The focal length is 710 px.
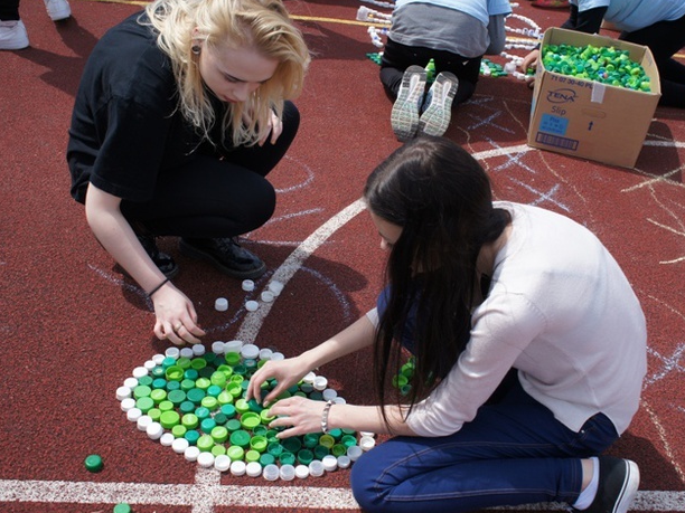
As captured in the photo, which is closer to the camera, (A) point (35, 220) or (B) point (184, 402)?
(B) point (184, 402)

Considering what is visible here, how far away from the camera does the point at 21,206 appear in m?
3.62

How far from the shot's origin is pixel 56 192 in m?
3.76

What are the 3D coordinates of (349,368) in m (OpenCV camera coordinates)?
(0.03, 0.46, 2.91)

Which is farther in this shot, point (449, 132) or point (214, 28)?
point (449, 132)

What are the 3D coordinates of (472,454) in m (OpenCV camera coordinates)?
(0.42, 0.63, 2.27)

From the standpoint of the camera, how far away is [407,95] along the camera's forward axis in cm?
479

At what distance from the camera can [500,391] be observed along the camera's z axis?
8.23 ft

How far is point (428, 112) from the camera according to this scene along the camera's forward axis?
4696 mm

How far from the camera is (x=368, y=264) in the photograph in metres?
3.55

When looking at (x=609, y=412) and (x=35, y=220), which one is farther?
(x=35, y=220)

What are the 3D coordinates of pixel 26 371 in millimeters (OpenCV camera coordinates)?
(-1192, 435, 2683)

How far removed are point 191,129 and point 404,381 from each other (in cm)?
130

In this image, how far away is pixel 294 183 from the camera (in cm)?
414

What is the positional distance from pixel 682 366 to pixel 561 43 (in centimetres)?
317

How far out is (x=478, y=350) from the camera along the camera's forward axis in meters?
2.01

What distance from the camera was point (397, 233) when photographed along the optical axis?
6.53ft

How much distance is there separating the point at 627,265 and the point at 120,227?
2615 millimetres

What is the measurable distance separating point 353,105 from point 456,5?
0.99 metres

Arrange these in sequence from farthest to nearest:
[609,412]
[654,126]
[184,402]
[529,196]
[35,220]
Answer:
[654,126], [529,196], [35,220], [184,402], [609,412]

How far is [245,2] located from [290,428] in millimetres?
1460

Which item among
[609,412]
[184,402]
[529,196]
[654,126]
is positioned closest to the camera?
[609,412]

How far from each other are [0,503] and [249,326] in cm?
117
